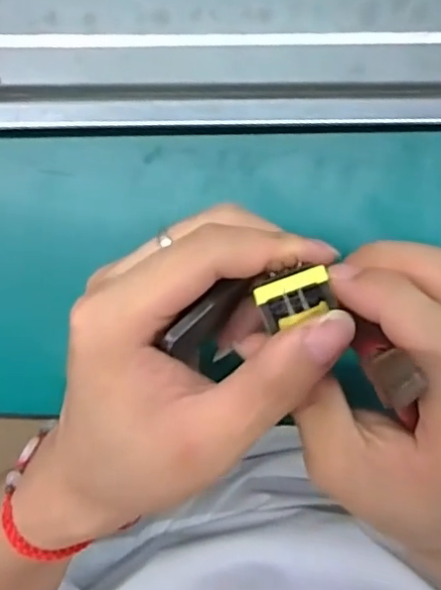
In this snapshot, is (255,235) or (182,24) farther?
(182,24)

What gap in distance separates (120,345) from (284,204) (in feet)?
0.416

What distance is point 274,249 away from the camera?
0.657 feet

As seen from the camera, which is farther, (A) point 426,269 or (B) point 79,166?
(B) point 79,166

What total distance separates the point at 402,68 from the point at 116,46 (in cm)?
13.5

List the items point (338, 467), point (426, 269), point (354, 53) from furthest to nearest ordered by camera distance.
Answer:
point (354, 53)
point (338, 467)
point (426, 269)

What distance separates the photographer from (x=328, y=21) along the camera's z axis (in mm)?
277

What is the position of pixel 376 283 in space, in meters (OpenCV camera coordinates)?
(0.048, -0.004, 0.185)

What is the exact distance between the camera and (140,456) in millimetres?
202

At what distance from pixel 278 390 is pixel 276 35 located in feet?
0.569

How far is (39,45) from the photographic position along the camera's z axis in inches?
11.04

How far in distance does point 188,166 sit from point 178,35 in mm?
61

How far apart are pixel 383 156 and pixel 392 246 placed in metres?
0.101

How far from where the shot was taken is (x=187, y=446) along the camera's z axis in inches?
7.81

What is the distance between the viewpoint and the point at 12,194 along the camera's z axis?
29.3 cm

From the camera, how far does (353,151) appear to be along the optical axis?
0.283 meters

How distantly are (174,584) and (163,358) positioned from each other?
215 mm

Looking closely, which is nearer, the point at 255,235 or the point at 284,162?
the point at 255,235

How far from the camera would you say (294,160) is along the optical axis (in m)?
0.286

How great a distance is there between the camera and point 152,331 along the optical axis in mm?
200

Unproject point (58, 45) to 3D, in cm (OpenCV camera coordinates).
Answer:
(-7.6, -11.7, 27.9)

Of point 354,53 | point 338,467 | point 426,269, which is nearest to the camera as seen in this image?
point 426,269

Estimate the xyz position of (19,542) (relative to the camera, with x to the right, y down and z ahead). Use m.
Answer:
(-0.078, 0.096, 0.254)
